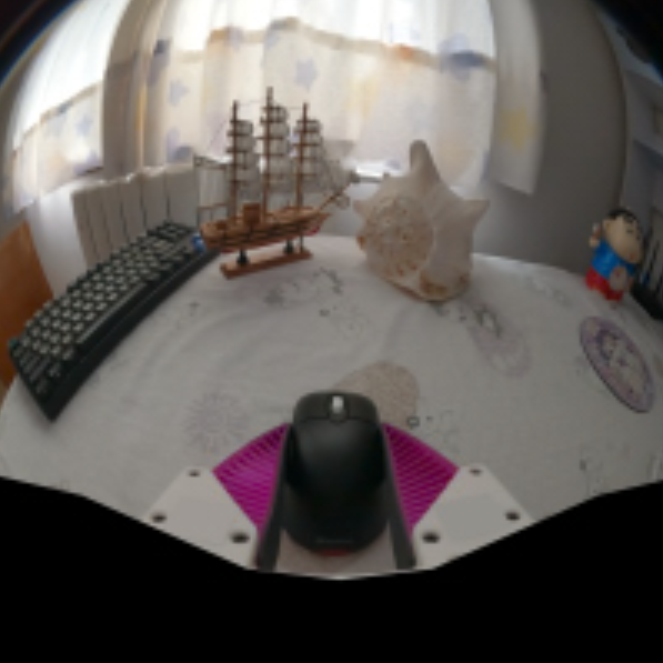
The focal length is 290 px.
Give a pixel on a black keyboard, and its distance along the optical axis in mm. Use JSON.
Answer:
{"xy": [101, 304], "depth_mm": 244}

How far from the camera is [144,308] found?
281 mm

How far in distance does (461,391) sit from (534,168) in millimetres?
614

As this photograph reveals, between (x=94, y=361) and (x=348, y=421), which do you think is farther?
(x=94, y=361)

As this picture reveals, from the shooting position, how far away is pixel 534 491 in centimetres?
16.4

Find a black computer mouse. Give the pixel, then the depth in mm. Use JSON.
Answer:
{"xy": [334, 468], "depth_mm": 120}

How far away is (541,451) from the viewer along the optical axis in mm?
193

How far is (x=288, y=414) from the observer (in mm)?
220

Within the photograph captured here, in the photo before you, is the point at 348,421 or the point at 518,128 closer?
the point at 348,421

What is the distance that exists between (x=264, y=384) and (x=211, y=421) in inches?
2.22

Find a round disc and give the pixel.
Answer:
(621,361)

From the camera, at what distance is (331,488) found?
11.7 centimetres

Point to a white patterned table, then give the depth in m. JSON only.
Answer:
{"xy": [368, 351], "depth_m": 0.281}

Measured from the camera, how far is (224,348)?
268 mm

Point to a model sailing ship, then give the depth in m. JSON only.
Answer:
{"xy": [268, 178], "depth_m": 0.305}

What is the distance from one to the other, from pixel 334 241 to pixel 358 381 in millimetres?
295

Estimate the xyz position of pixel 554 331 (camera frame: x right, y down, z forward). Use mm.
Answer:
(321, 5, 329)

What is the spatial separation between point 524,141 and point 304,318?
0.663m

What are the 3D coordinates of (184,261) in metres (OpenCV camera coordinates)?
(-0.194, -0.090, 0.342)

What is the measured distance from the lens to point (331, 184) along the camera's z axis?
371mm

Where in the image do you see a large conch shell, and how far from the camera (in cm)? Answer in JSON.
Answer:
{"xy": [418, 228], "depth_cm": 33.7}

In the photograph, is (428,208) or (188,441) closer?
(188,441)

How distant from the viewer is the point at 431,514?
0.074m
